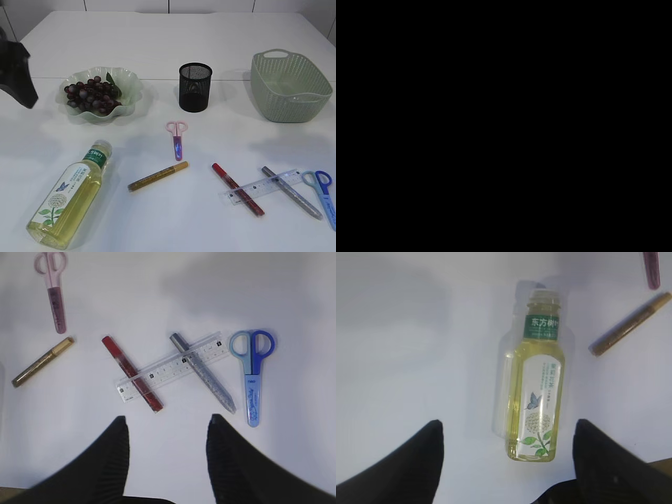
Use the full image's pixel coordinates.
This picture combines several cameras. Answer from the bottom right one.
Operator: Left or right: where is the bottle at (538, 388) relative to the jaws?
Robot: right
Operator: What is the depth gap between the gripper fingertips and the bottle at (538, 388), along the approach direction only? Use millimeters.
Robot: 161 millimeters
